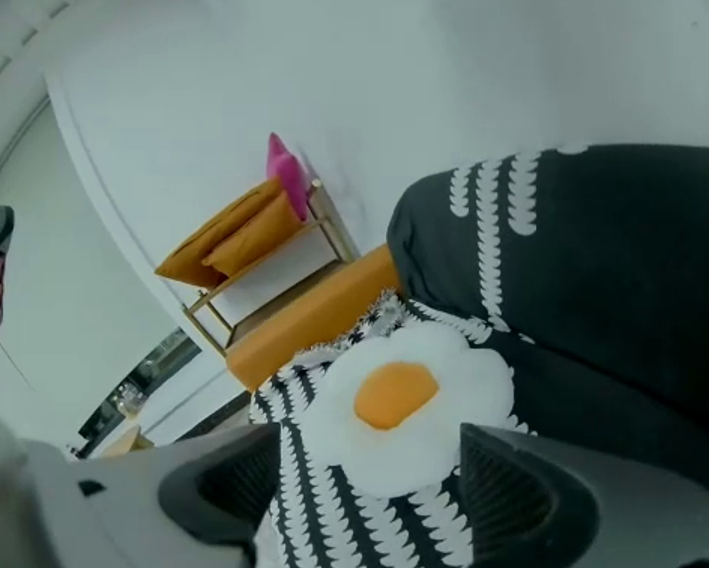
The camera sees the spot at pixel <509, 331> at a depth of 14.1 inches.
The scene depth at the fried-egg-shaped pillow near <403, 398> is 10.5 inches.
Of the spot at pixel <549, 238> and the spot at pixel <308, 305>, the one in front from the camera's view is the spot at pixel <549, 238>.
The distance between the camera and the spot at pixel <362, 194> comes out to 35.7 inches.
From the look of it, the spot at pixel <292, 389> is 19.7 inches from the camera.
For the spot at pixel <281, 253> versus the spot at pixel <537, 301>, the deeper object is the spot at pixel <281, 253>.
